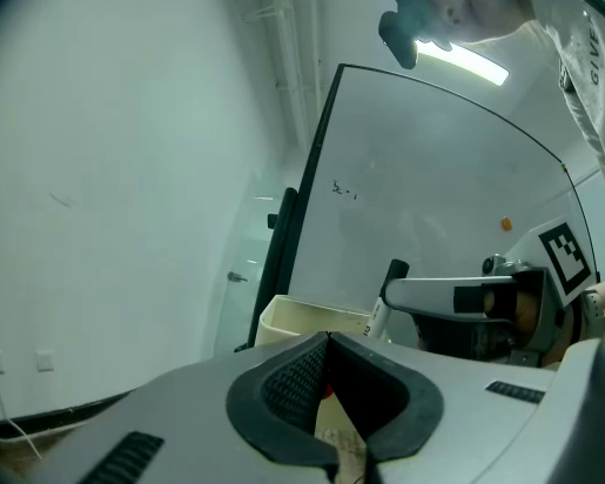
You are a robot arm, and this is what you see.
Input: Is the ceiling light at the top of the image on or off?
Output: On
Input: between the spot at pixel (206, 353) and the spot at pixel (324, 147) which is further from camera
Output: the spot at pixel (206, 353)
Input: closer one? the spot near (380, 318) / the cream bin near (303, 315)
Output: the spot near (380, 318)
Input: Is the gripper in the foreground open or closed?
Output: The tips of the gripper's black fingers appear to be closed together.
Input: Where along the depth axis is the spot at pixel (261, 183), counting from the camera, in metres? No need to be exact.
Output: approximately 2.30 m
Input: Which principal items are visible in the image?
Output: A gripper, a cream bin, a whiteboard, a black-and-white square marker tag, a ceiling light and part of a person
Input: Tell which is farther away: the spot at pixel (194, 232) or the spot at pixel (297, 263).
Output: the spot at pixel (194, 232)
